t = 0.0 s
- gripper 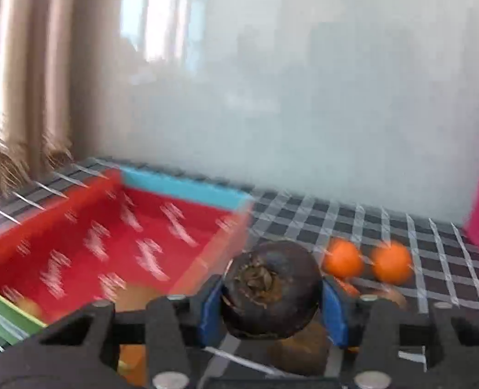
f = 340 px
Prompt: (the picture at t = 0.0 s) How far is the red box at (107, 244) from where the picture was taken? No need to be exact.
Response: 14 in.

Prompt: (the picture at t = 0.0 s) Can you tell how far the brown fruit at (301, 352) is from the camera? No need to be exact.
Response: 8 in.

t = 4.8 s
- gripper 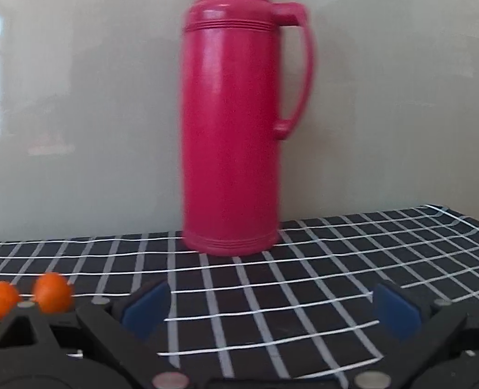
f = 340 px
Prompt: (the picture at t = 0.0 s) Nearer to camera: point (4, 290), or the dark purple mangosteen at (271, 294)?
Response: The dark purple mangosteen at (271, 294).

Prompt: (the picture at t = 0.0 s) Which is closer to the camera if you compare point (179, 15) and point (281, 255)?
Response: Point (281, 255).

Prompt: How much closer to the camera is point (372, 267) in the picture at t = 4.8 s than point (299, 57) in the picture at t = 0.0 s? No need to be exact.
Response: 5 in.

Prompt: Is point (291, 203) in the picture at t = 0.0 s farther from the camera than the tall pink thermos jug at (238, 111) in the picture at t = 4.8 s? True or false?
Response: True.

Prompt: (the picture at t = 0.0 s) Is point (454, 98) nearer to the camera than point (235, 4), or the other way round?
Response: Point (454, 98).

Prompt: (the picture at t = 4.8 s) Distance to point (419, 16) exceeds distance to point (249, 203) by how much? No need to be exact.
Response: 4 in.

